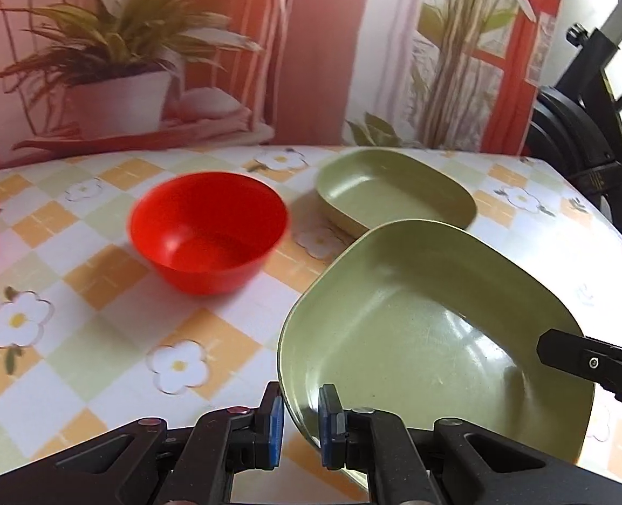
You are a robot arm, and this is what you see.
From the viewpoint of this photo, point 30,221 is 33 centimetres away.
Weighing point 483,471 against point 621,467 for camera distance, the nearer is point 483,471.
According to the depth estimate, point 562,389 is 17 centimetres from the camera.
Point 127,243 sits 33 centimetres from the camera.
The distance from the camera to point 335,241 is 36 centimetres.
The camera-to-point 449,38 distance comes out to 56 centimetres.
